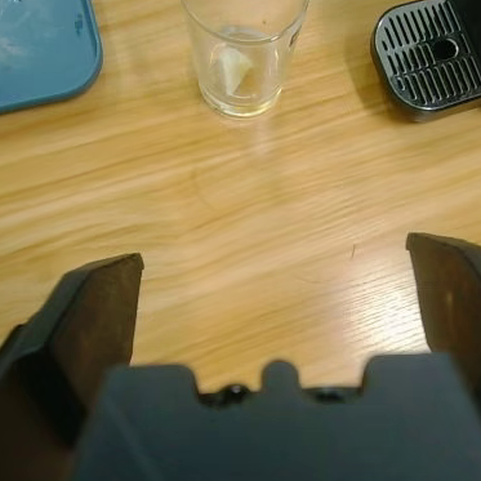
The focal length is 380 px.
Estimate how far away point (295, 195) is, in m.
0.29
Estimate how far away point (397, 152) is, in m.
0.30
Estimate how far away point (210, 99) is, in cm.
27.5
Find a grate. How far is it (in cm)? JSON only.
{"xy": [422, 45], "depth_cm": 28.0}
